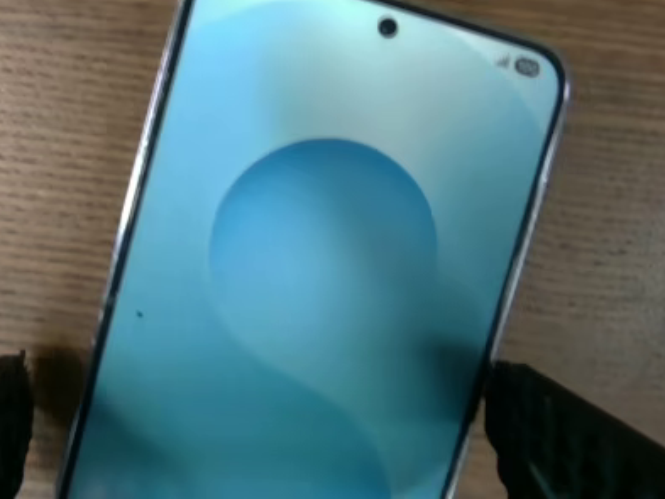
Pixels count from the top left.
How far from the camera would you say the phone @ <354, 124> is, in centimeters?
9.7 cm
left or right of the gripper, the phone @ <354, 124>?
right
Vertically, in the gripper's view, how far is the phone @ <354, 124> from the jaws' center line, in centimeters?
4.1 cm up
